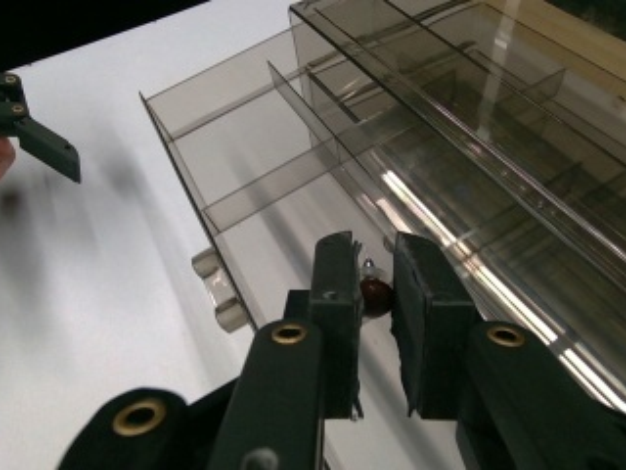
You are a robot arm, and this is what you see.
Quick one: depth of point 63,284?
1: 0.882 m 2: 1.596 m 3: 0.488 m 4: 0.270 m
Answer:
4
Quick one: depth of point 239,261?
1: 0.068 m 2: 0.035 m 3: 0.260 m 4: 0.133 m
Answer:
3
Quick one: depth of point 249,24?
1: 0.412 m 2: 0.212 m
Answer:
1
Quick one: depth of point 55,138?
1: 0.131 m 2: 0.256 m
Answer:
2
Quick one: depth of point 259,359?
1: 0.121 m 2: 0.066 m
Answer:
2
